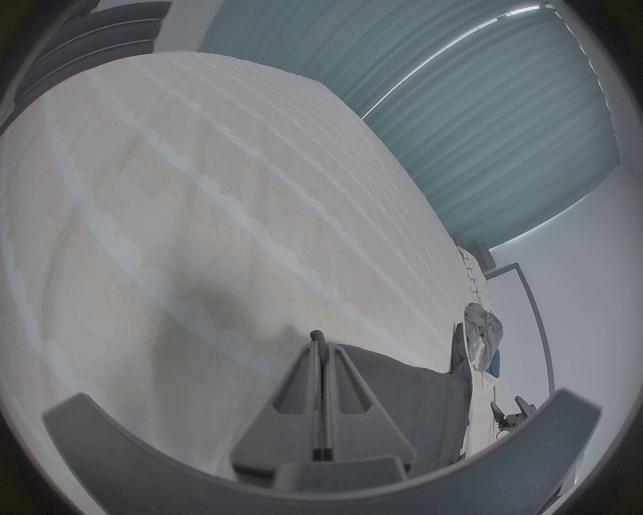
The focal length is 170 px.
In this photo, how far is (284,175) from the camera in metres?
0.18

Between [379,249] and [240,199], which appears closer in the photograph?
[240,199]

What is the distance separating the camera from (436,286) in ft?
1.26

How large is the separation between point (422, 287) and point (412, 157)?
4.032ft

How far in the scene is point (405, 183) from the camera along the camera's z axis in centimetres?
67.8

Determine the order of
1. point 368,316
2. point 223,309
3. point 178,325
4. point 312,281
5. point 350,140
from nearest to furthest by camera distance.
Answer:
point 178,325 → point 223,309 → point 312,281 → point 368,316 → point 350,140

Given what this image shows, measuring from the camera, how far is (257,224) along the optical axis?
0.449 ft

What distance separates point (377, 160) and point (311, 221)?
1.589 feet

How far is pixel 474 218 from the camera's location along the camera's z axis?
125.4 centimetres

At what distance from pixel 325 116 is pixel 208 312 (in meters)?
0.53

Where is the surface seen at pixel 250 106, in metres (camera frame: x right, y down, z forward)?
(-0.108, -0.231, 0.203)

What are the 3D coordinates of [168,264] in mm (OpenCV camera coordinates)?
(-91, 4, 84)

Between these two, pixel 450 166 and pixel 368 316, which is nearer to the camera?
pixel 368 316

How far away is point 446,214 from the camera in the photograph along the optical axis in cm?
133.6

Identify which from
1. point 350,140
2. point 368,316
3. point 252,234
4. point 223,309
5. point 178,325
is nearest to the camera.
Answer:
point 178,325

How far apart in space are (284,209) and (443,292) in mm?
472

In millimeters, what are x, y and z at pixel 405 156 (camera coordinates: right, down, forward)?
(635, -755, 1115)

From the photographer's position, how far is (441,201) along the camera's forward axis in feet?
4.14

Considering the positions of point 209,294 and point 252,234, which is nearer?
point 209,294

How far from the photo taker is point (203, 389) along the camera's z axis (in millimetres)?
71

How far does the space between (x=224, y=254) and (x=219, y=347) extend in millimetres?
61

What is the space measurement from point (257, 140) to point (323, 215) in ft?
0.41

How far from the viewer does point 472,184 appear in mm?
1060
